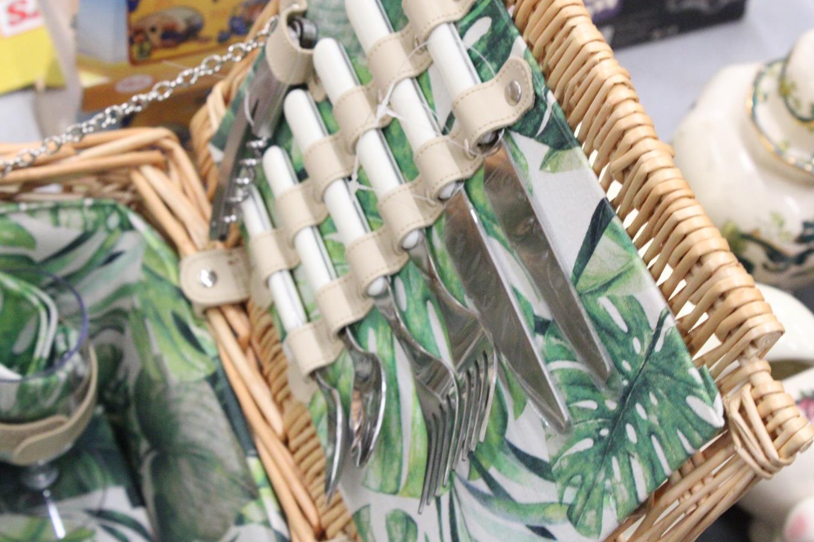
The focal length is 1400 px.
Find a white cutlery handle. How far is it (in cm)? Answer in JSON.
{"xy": [370, 139], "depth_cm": 60.5}
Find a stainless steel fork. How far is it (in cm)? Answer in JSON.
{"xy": [463, 357], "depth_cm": 58.0}
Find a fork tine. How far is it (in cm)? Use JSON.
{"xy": [428, 461], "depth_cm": 59.4}
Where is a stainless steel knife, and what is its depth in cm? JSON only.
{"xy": [499, 307], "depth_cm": 55.8}
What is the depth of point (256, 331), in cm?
70.6
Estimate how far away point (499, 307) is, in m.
0.558
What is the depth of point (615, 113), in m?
0.524
